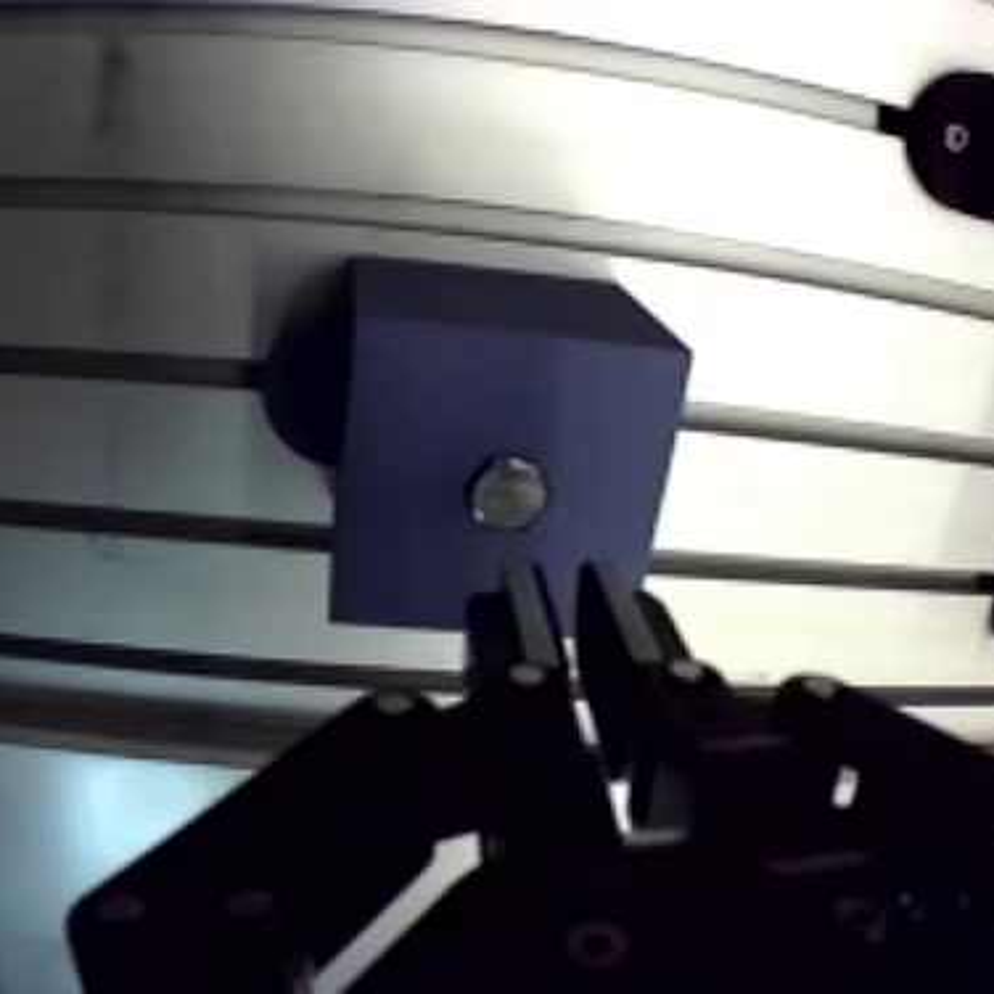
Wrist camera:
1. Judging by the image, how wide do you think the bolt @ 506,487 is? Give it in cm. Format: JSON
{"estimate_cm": 1.7}
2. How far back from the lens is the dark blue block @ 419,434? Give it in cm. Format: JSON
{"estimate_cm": 22.0}
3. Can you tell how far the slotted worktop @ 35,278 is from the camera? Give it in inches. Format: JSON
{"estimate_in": 10.7}
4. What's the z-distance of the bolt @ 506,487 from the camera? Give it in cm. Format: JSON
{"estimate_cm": 22.4}
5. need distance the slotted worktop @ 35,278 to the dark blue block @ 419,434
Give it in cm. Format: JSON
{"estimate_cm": 12.8}
